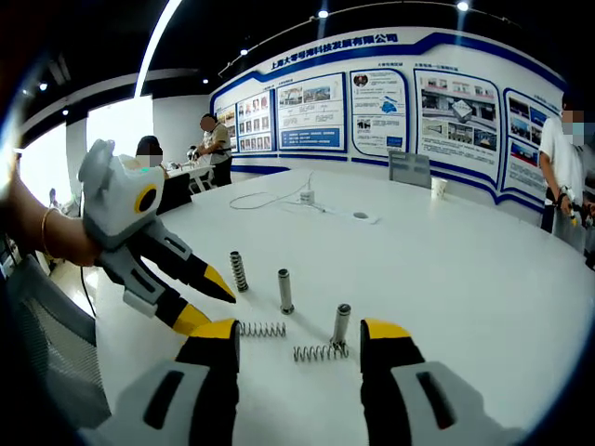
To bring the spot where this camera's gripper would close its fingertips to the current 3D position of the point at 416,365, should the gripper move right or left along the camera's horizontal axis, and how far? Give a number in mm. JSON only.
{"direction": "right", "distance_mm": 37}

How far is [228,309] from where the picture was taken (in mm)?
217

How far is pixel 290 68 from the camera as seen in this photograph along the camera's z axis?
2140 mm

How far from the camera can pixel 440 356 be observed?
13.4 cm

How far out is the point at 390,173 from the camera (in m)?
1.603

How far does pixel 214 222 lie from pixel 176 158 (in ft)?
14.732

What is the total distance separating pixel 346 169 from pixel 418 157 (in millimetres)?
973

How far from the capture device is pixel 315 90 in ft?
6.881

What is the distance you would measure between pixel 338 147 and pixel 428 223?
2091mm

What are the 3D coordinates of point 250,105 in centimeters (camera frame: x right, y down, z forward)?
(-90.7, -224.4, 292.1)

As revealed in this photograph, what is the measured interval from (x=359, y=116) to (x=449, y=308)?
2286mm

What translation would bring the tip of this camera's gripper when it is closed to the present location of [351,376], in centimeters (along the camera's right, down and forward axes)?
(4.2, 7.2, 1.2)

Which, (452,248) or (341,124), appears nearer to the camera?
(452,248)

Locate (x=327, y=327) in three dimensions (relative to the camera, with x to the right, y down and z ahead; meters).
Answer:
(0.029, 0.107, 0.194)

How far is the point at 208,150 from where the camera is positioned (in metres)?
2.109

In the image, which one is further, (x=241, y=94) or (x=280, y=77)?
(x=241, y=94)

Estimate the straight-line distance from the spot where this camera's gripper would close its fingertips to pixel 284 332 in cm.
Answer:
7.8

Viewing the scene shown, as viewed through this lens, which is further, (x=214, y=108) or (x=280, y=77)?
(x=214, y=108)

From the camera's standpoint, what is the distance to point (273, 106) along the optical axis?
262.9 cm

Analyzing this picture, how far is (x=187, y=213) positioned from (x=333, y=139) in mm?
2171

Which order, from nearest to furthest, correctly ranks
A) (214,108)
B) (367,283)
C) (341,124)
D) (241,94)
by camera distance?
(367,283)
(341,124)
(241,94)
(214,108)

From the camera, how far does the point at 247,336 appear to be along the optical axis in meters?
0.182

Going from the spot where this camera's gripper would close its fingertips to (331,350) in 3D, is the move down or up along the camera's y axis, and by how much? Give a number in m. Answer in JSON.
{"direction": "down", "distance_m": 0.058}

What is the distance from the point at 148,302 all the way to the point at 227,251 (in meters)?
0.233

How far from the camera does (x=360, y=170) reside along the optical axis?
220.9cm

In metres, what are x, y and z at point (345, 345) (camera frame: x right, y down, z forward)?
(0.045, 0.116, 0.169)

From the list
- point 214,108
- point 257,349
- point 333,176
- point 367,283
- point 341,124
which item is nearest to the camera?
point 257,349
